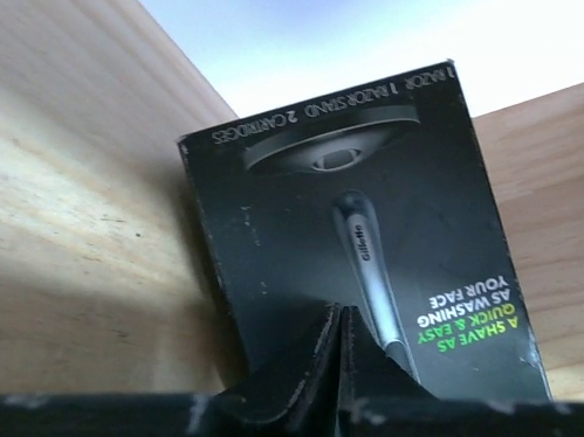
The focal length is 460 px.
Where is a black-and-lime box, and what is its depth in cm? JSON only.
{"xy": [350, 198], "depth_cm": 15.5}
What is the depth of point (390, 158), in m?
0.155
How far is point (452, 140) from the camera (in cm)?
15.4
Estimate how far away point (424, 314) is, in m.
0.157
